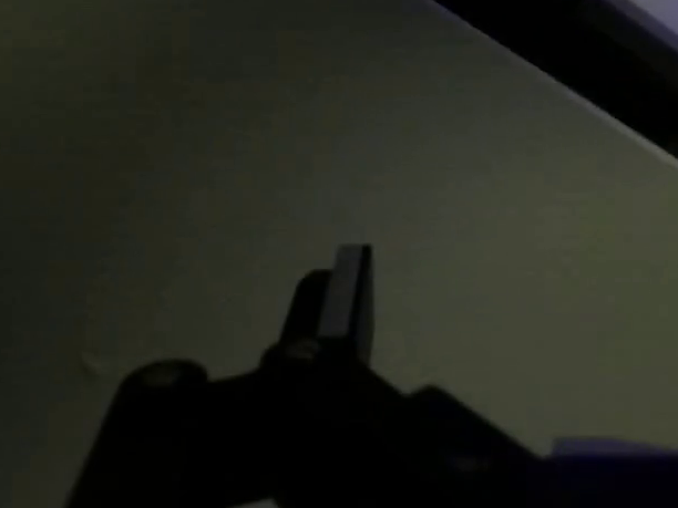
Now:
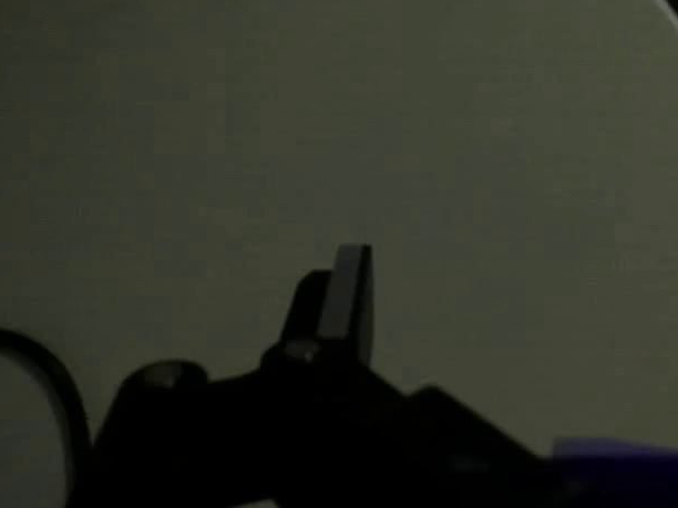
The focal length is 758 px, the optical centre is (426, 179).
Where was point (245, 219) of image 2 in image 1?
hidden
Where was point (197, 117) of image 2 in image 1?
hidden
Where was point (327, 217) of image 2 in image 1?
hidden
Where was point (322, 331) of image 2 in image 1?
on the gripper
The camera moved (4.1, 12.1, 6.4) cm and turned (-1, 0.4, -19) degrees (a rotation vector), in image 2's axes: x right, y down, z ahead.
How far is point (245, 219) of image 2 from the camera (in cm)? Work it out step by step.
Same point in image 1: hidden, so can't triangulate
Estimated depth ≈ 30.4 cm
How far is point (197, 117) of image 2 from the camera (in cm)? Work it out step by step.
Same point in image 1: hidden, so can't triangulate
Estimated depth ≈ 30.2 cm
